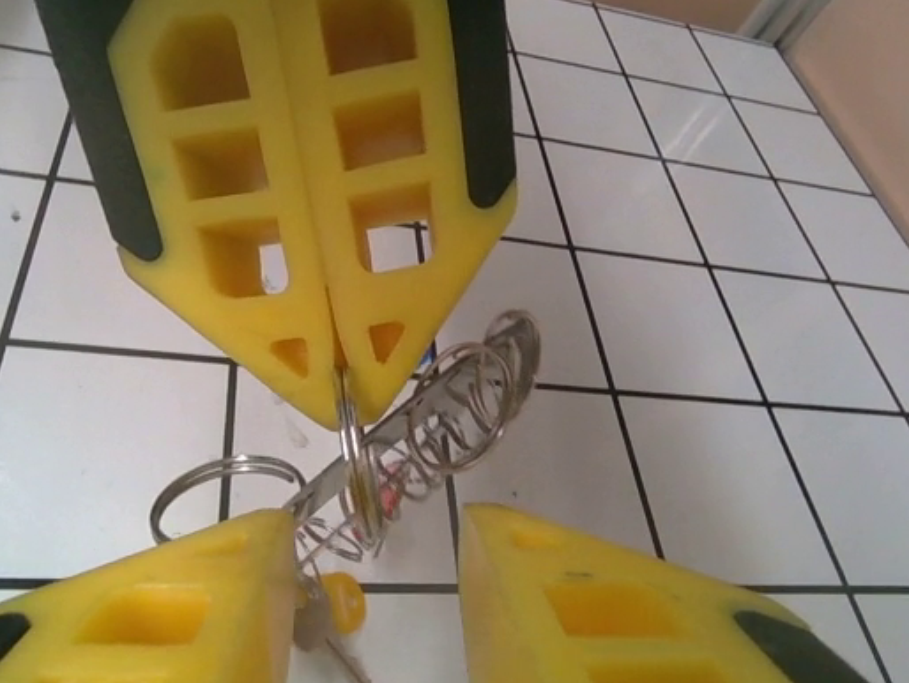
Tell me the along-axis distance from the gripper's tips to the key at <315, 632>. Roughly is fine. Say it as you would aloud.
one hundred ten millimetres
Relative to my gripper, is the key at <315, 632> on the left or the right?
left
